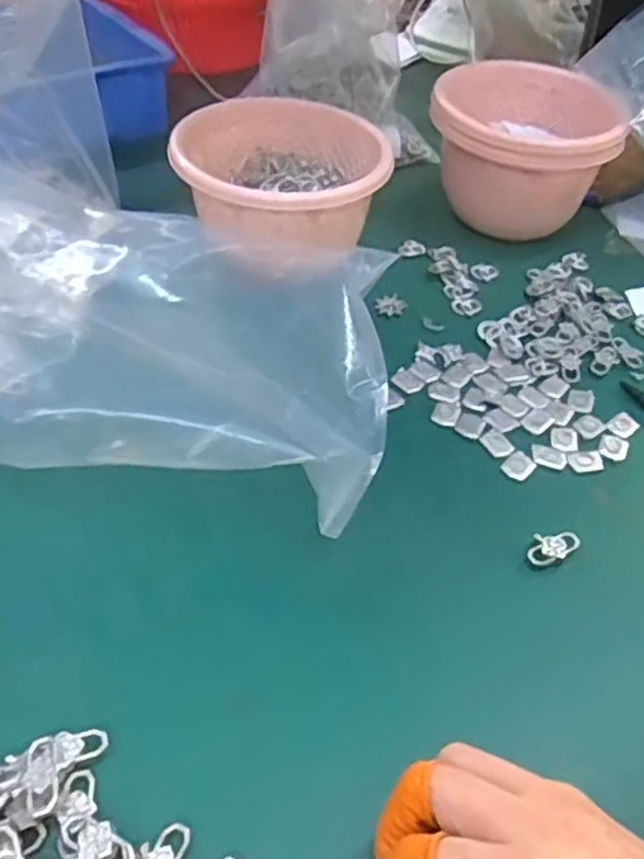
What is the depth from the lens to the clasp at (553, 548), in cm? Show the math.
Edges: (526, 551), (579, 547)
Physical size parallel to the image plane ≈ 2.8 cm
Size in the image = √((579 - 526)² + (551 - 547)²) = 53 px
Focal length ≈ 760 px
Depth = focal length · physical size / size in the image = 760 · 2.8 / 53 = 40.2 cm
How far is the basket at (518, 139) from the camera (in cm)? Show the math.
Edges: (433, 125), (629, 125)
Physical size parallel to the image plane ≈ 16.0 cm
Size in the image = 629 - 433 = 196 px
Depth = focal length · physical size / size in the image = 760 · 16.0 / 196 = 62.0 cm
